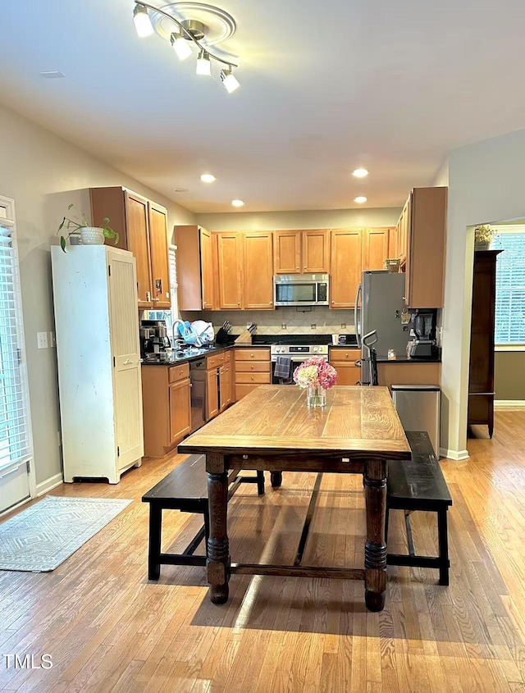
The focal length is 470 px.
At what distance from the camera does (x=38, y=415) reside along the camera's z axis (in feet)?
11.2

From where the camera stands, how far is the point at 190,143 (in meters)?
3.74

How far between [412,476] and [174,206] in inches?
186

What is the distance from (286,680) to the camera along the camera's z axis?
168cm

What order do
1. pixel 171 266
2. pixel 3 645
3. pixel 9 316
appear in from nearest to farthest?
pixel 3 645, pixel 9 316, pixel 171 266

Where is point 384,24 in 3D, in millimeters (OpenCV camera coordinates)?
(570, -1509, 2182)

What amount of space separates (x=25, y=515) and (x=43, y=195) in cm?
224

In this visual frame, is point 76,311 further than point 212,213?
No

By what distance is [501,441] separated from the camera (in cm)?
468

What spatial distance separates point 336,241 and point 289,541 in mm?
4509

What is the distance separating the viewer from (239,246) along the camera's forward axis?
649 cm

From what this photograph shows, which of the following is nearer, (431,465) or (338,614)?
(338,614)

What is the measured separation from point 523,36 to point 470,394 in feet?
10.7

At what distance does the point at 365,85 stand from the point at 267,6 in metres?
0.96

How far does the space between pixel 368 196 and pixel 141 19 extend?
4.24m

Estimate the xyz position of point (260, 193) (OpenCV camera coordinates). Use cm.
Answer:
(-2, -181, 549)

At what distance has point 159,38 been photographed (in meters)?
2.27

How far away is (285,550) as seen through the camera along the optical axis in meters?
2.56

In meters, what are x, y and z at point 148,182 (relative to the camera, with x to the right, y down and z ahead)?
(-1.22, -1.74, 4.95)

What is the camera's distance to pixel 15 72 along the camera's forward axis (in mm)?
2574

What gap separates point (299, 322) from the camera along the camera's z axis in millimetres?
6762

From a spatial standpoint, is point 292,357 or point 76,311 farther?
point 292,357

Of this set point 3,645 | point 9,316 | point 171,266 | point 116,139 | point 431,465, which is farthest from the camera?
point 171,266
